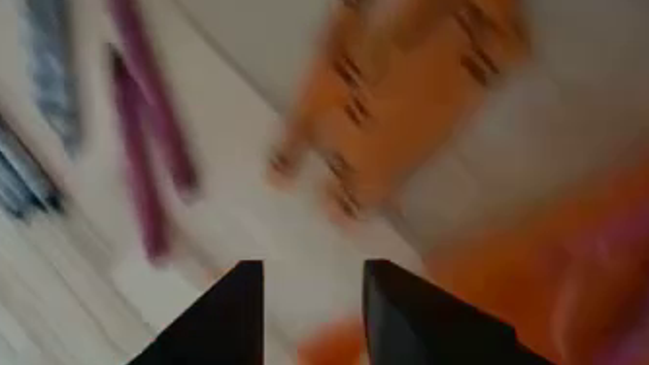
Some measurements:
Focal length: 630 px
The scene depth at the spot at x=28, y=265 is 31.7 centimetres.
Judging by eye, the spot at x=296, y=101 is 20.3 centimetres from the camera.
Of the spot at x=477, y=55 and the spot at x=187, y=148, the one nearer the lens is the spot at x=477, y=55.
Between the spot at x=374, y=352 and the spot at x=335, y=167, the one closer to the camera is the spot at x=374, y=352.
Measured point to point, the spot at x=477, y=55 and the spot at x=28, y=265 are 25.7 centimetres apart.
